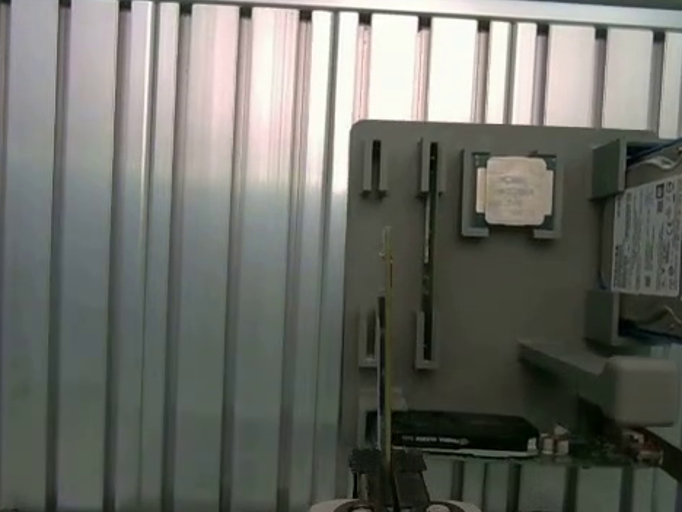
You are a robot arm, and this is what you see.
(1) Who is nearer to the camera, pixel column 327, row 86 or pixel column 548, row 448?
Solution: pixel column 548, row 448
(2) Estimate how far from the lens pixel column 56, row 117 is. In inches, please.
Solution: about 15.6 inches
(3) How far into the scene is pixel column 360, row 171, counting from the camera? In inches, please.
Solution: about 15.0 inches
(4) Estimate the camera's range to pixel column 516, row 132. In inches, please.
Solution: about 15.0 inches
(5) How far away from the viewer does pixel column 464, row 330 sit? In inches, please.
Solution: about 14.8 inches
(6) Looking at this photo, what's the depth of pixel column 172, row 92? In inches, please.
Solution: about 15.5 inches
